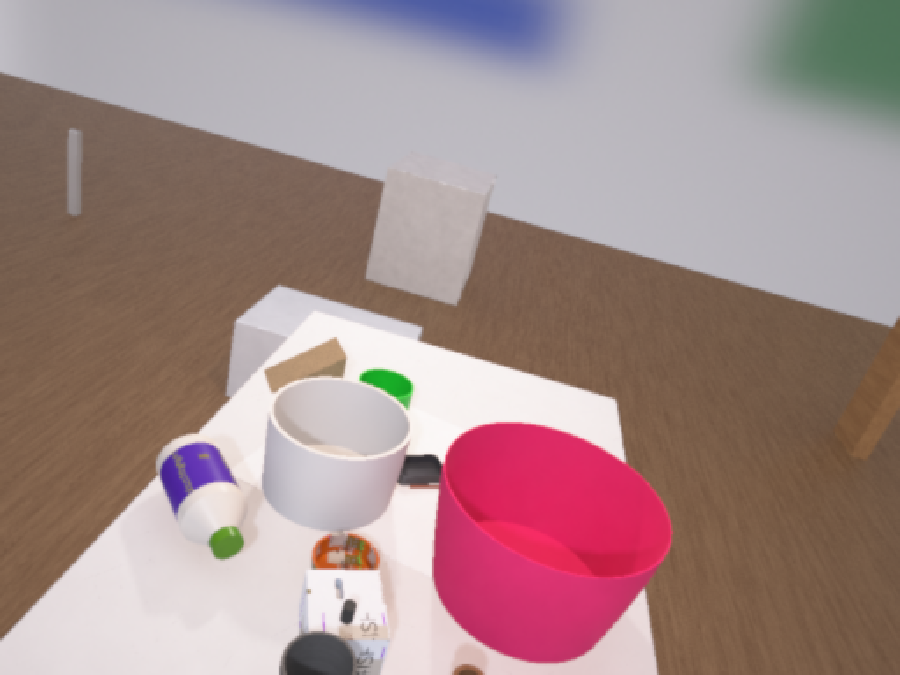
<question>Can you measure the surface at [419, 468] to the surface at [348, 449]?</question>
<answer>9 cm</answer>
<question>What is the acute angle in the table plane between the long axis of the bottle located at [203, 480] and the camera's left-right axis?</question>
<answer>56 degrees</answer>
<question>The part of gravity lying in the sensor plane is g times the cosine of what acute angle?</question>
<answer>24 degrees</answer>
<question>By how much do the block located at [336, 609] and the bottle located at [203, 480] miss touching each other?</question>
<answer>7 cm</answer>
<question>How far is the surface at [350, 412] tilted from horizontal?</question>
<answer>88 degrees</answer>
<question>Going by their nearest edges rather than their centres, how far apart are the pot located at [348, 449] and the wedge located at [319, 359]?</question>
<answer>13 cm</answer>
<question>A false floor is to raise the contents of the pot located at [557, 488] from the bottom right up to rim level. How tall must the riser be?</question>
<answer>13 cm</answer>
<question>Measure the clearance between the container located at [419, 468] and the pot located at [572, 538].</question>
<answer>7 cm</answer>
